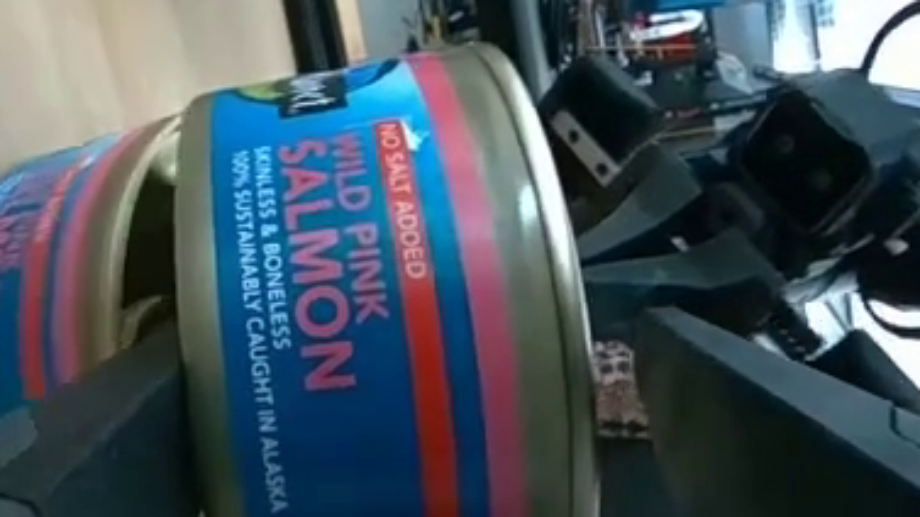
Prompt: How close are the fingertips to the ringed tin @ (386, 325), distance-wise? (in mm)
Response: About 22 millimetres

